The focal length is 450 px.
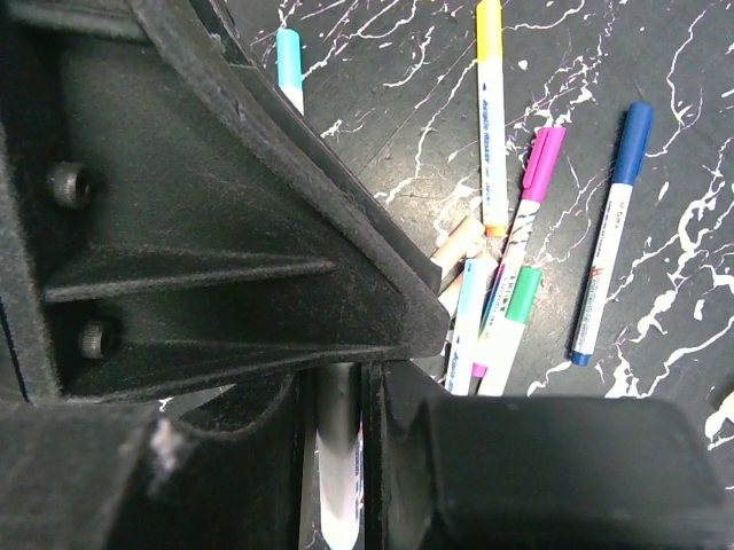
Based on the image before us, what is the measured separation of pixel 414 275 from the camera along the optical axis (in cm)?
9.7

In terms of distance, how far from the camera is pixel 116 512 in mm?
29

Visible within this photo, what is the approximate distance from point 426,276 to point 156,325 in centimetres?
6.5

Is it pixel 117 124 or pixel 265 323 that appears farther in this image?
pixel 265 323

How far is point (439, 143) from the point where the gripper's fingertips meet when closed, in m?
0.142

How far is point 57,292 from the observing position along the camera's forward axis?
7.1cm

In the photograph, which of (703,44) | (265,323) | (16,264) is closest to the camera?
(16,264)

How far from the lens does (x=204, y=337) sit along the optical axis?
0.306ft

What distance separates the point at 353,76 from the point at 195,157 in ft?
0.640

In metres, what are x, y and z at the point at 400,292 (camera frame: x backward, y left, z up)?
(-0.096, -0.007, -0.003)

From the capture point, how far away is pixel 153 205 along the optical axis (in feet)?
0.258

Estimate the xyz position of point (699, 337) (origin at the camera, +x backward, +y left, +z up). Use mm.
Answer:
(-249, -185, -32)

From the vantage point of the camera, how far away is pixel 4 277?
0.219 feet

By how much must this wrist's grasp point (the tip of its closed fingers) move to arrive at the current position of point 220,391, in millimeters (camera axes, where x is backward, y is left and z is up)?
(-117, 79, -50)

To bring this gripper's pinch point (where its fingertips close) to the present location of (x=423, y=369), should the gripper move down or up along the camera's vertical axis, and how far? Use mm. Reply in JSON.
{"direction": "down", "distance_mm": 35}

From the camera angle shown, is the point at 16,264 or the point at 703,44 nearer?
the point at 16,264

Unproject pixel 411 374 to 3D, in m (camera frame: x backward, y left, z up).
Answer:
(-0.096, -0.009, -0.020)

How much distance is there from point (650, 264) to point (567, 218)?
0.053 meters

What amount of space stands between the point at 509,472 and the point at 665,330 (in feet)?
0.883

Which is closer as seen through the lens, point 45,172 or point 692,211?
point 45,172

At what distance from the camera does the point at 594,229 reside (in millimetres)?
246

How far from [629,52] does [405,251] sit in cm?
21.2

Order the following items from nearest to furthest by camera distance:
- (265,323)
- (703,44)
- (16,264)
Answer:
(16,264)
(265,323)
(703,44)

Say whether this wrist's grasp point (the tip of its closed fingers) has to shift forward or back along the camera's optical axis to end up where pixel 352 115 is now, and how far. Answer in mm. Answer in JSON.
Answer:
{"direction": "forward", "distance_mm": 99}

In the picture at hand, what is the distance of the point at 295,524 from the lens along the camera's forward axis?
0.075 m

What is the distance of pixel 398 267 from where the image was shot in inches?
3.66
